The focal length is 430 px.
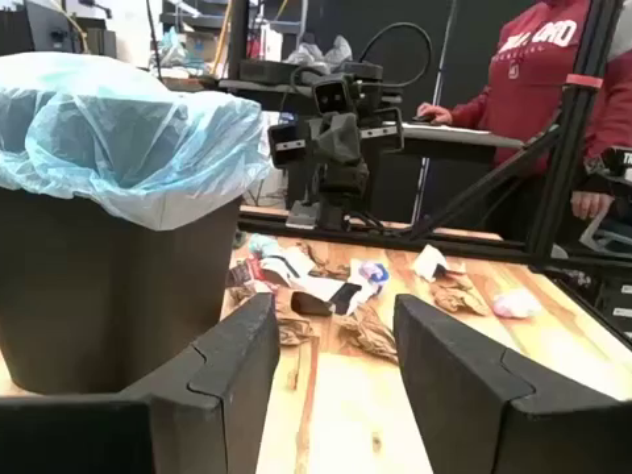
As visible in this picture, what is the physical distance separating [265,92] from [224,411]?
1111 millimetres

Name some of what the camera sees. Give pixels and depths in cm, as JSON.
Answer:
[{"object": "light-blue bag", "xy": [87, 119], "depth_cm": 22.5}]

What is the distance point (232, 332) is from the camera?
80 mm

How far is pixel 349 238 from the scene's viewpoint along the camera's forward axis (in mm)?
749

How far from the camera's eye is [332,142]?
532 mm

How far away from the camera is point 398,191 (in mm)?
1491

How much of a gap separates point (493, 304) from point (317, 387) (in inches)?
11.87

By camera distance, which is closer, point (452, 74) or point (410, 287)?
point (410, 287)

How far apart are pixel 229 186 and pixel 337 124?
27.2 centimetres

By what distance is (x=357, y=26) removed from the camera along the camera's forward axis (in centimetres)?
165.3

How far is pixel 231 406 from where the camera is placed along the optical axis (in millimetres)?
60

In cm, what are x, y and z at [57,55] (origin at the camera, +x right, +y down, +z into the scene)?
(-17.1, -11.9, 27.5)

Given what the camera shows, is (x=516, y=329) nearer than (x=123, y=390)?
No

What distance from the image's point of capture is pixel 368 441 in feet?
1.07

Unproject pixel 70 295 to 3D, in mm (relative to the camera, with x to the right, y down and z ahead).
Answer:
(-164, 39, 277)

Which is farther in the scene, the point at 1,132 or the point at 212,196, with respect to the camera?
the point at 212,196

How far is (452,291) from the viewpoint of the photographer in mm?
603

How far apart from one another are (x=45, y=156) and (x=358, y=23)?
1.65 metres
